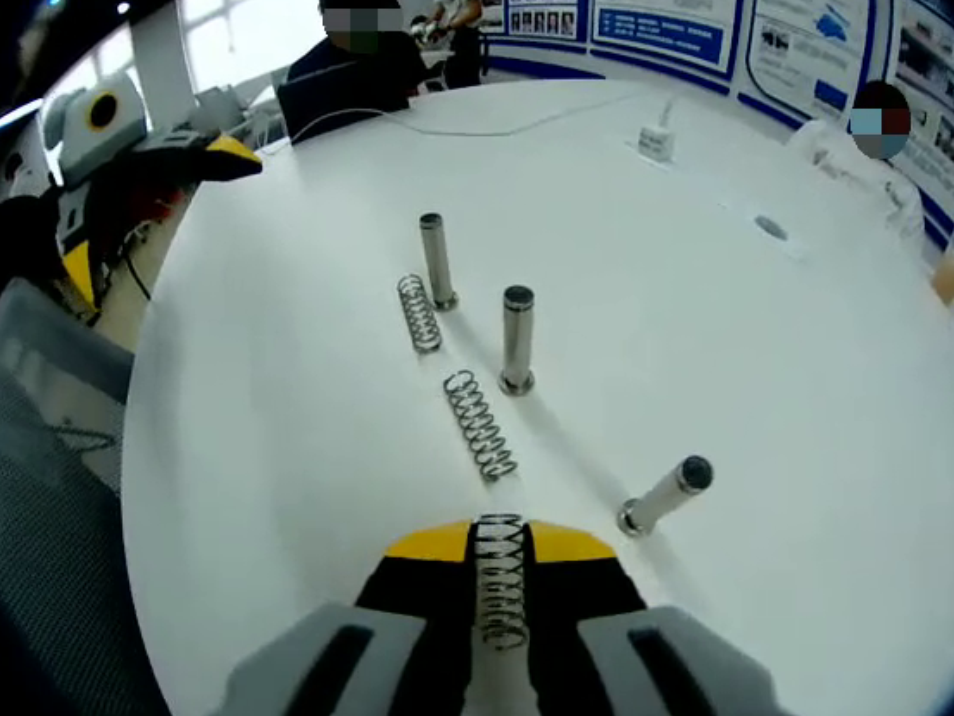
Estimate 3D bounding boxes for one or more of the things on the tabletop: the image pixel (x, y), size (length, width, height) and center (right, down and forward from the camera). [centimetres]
1. silver metal pin: [689, 478], [1.4, 1.3, 5.6], [6.1, 5.1, 10.7] cm
2. silver metal pin: [516, 378], [1.3, 1.0, 5.7], [1.7, -0.4, 15.2] cm

